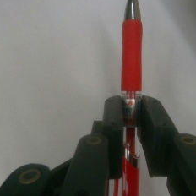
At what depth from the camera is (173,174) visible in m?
0.07

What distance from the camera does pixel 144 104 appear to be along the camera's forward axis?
0.09 meters

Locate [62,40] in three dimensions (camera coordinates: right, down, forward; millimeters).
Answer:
(-29, -48, 156)

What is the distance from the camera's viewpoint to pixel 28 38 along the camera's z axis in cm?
16.0

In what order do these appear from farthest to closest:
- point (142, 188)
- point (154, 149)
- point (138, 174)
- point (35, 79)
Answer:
point (35, 79) → point (142, 188) → point (138, 174) → point (154, 149)

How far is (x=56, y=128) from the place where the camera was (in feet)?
0.49

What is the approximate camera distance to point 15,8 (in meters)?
0.17

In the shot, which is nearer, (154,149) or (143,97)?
(154,149)

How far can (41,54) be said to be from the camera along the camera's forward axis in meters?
0.16

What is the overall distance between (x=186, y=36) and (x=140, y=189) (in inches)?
4.95

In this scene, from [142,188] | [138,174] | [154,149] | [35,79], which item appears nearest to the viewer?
[154,149]

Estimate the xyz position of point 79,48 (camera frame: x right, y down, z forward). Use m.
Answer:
(-0.015, -0.041, 0.154)

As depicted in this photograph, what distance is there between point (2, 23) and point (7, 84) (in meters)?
0.05

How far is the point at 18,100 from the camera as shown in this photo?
0.15 m

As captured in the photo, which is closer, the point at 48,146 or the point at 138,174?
the point at 138,174

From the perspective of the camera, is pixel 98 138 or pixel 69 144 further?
pixel 69 144

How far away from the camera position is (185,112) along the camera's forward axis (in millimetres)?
137

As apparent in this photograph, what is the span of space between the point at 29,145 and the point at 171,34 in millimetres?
145

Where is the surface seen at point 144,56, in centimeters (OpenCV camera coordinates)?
(3.8, -3.4, 14.6)

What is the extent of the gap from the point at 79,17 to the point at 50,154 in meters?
0.12

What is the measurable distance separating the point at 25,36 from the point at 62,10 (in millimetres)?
39

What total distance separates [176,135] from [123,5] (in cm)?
12.6

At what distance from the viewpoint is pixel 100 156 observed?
2.33 inches
